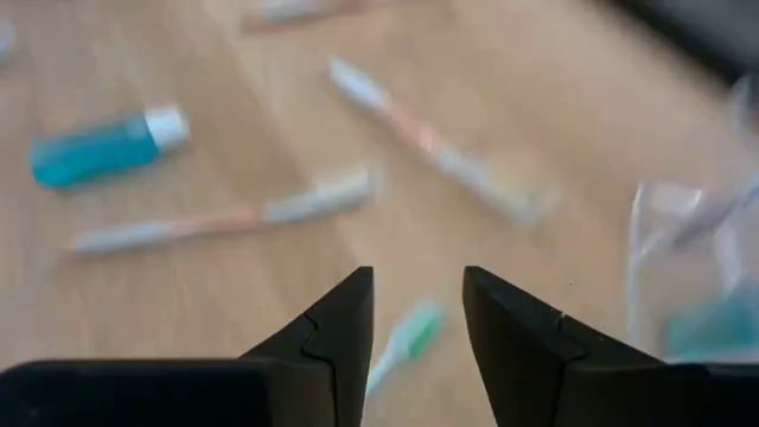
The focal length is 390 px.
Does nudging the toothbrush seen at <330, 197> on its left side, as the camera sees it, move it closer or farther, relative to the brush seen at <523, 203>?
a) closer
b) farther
a
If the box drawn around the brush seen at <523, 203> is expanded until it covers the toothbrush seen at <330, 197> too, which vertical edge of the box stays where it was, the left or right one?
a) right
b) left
a
